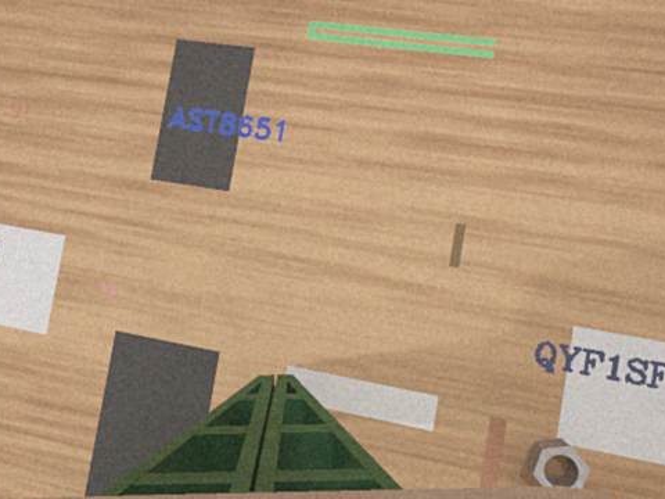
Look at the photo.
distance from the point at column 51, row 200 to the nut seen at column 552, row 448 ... 17 cm
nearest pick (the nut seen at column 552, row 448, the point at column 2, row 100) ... the nut seen at column 552, row 448
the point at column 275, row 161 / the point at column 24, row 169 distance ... 9 cm
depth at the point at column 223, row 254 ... 15 cm
